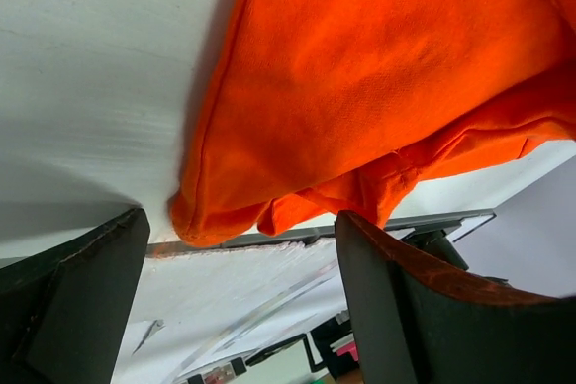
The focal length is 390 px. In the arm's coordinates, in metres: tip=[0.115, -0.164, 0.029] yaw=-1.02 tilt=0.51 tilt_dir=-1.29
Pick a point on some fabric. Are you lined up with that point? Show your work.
Fabric: pixel (392, 59)
Going straight down, the gripper lands at: (234, 207)
Gap right in the picture ≈ 0.050 m
Gap up in the picture ≈ 0.058 m
Picture right, in the arm's axes = (cos(yaw), sin(yaw)) = (cos(-1.02), sin(-1.02)) = (0.523, -0.852)
Picture up, in the arm's axes = (-sin(yaw), cos(yaw)) = (0.852, 0.523)
Move = gap right * picture right + gap up * picture up = 0.050 * (0.523, -0.852) + 0.058 * (0.852, 0.523) = (0.076, -0.012) m
Goal = tip + move = (0.115, -0.164) + (0.076, -0.012) = (0.191, -0.176) m
Length of the move = sqrt(0.076^2 + (-0.012)^2) = 0.077 m
Lined up (within 0.02 m)? 0.077 >= 0.02, so no
